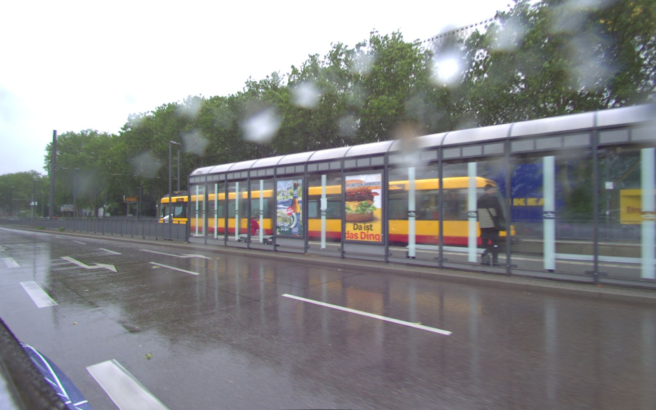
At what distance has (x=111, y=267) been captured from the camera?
9.48 metres

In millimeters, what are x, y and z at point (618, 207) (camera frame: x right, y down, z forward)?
(4967, 67, 5728)

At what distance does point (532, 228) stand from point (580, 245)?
9.41 meters

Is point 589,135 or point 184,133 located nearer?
point 589,135

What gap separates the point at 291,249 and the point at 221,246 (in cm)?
376

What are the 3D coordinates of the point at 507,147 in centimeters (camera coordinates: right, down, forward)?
(372, -112, 687)

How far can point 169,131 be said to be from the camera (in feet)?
153

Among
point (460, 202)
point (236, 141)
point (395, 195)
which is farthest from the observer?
point (236, 141)

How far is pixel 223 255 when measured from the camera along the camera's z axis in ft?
38.6

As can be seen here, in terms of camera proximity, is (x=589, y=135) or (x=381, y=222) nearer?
(x=589, y=135)

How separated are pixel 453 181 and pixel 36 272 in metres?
14.2

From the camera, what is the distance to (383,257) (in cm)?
952

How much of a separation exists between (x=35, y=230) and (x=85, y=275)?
1235 inches

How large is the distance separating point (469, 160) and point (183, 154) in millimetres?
45151

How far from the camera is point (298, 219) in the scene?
34.2ft

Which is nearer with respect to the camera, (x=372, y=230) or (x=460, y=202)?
(x=372, y=230)

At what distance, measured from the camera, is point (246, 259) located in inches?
431

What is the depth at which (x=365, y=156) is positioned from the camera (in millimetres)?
8996

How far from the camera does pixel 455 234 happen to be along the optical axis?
13.9 meters

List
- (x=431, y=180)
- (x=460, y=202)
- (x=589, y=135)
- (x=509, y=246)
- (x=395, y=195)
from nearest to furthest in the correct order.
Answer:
(x=589, y=135), (x=509, y=246), (x=395, y=195), (x=460, y=202), (x=431, y=180)

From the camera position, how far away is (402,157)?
27.2 feet

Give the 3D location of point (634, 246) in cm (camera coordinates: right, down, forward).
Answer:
(1154, 153, 1264)

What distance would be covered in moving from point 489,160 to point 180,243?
41.4 ft
